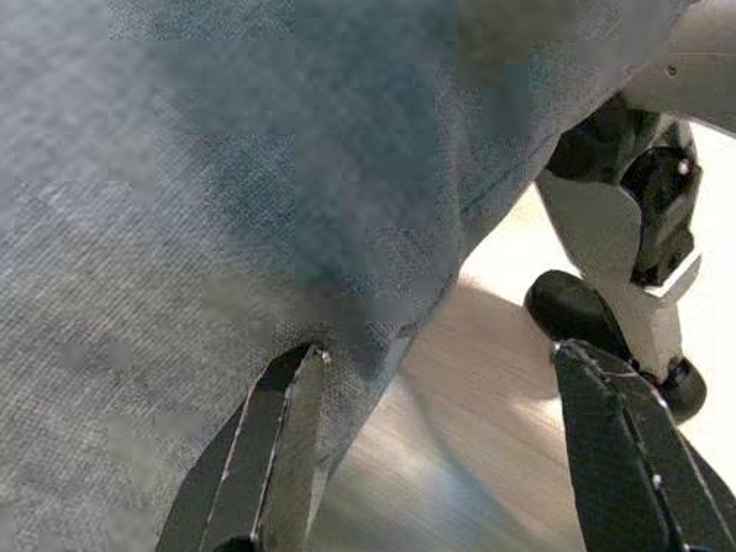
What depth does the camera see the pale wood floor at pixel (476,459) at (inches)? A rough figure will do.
23
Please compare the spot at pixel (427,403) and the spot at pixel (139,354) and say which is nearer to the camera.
spot at pixel (139,354)
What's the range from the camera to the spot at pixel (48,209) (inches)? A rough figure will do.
3
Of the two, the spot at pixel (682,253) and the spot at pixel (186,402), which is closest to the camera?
spot at pixel (186,402)
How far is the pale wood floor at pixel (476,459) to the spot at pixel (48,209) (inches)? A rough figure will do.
22
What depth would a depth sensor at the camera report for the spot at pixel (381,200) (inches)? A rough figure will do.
4
